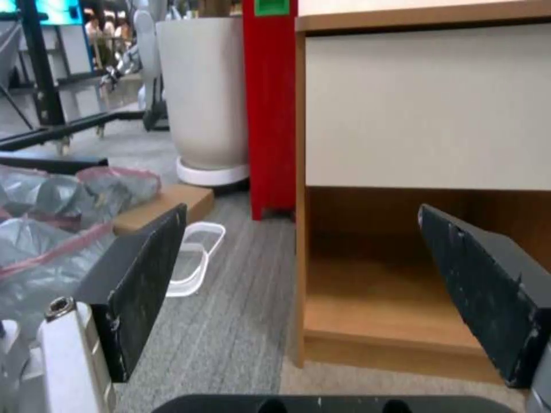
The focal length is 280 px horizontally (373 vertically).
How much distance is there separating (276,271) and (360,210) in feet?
0.81

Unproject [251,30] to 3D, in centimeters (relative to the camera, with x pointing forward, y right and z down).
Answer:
(80.3, -6.8, -37.1)

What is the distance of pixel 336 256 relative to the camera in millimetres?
660

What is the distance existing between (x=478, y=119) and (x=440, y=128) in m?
0.04

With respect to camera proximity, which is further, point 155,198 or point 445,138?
point 155,198

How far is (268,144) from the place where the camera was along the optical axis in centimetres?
89.7

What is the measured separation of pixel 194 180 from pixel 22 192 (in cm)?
50.4

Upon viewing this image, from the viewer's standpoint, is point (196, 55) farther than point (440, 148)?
Yes

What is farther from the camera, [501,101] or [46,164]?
[46,164]

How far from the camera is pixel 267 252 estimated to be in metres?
0.82

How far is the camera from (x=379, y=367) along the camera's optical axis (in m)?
0.50

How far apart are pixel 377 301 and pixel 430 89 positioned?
320mm

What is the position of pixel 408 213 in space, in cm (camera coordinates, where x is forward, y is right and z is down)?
(69.8, 33.1, 1.7)

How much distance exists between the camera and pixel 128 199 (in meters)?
0.96

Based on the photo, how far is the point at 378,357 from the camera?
0.49 m

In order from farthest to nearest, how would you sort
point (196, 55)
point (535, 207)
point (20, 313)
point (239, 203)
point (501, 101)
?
point (239, 203) → point (196, 55) → point (20, 313) → point (535, 207) → point (501, 101)

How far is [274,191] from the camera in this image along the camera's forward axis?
37.29 inches

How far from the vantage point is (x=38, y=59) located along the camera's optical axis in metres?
1.68

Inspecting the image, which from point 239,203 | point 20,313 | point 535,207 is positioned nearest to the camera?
point 535,207

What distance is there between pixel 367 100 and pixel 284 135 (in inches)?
21.54

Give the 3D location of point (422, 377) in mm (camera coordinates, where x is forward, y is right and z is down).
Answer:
(488, 256, 228)

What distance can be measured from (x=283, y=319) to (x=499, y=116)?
46.2cm

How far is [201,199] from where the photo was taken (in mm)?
997
